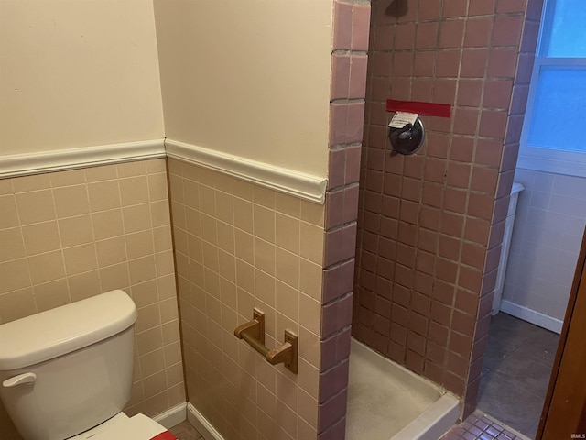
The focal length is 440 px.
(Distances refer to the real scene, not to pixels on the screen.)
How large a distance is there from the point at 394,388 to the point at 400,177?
0.96 m

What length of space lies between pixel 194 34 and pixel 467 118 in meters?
0.96

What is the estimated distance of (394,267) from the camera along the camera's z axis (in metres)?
1.96

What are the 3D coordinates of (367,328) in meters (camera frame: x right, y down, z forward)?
(0.36, 0.53, 2.17)

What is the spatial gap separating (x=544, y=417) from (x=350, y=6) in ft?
3.31

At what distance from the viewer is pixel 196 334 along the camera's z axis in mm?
1734

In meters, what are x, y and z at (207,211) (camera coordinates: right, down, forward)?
(-0.29, -0.03, 1.48)

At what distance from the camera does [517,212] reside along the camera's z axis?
2.46 m

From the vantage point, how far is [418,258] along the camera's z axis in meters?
1.84

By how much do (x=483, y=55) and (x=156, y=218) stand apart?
1.28 m

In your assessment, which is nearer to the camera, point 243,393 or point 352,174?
point 352,174

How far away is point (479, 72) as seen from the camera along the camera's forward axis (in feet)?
4.93

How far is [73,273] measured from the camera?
1497 millimetres

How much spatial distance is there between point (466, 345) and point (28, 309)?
1586 mm

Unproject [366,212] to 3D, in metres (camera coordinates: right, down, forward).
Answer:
(0.33, -0.04, 2.01)

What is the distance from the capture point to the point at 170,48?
1.44m

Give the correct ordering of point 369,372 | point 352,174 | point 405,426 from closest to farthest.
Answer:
point 352,174
point 405,426
point 369,372

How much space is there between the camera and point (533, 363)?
2.21 metres

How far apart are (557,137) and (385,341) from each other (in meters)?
1.38

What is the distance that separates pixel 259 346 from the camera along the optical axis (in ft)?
4.21

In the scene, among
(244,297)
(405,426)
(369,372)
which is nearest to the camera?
(244,297)

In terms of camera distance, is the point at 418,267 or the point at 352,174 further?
the point at 418,267

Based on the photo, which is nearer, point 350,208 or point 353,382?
point 350,208
